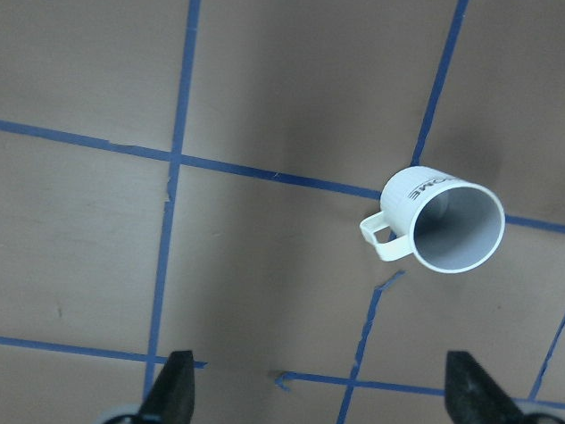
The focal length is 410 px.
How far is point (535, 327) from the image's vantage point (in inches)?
19.80

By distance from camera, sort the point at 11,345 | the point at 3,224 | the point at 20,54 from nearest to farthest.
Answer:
the point at 20,54 → the point at 3,224 → the point at 11,345

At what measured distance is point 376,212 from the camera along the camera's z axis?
0.445m

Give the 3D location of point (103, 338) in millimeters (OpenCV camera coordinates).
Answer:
(-201, 142, 465)

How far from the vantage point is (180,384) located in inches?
5.04

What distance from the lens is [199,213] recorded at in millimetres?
431

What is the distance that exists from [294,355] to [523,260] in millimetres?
287

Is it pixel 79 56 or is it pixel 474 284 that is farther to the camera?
pixel 474 284

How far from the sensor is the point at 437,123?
0.422 meters

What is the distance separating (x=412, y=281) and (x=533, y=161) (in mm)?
182

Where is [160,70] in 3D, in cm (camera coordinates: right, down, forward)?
(-11.4, -13.2, 38.8)

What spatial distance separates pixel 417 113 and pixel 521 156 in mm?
127

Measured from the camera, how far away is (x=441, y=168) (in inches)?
17.18

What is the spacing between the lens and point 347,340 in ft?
1.604

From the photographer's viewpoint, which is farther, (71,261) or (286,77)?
(71,261)

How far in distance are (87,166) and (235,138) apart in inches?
5.83

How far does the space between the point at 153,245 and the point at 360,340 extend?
262 millimetres

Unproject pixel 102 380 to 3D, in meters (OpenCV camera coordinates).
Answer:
(-0.209, 0.196, 0.481)

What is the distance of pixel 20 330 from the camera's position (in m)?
0.455

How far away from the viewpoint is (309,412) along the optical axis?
1.691 ft

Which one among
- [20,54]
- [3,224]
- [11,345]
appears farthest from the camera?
[11,345]

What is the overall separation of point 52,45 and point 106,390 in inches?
14.85
